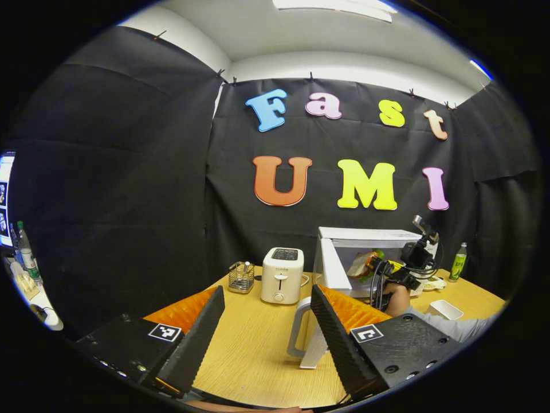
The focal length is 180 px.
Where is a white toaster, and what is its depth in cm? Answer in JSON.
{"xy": [279, 291], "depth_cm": 44.3}
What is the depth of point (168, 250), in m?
0.713
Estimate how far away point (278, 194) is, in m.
0.903
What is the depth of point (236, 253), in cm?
93.4
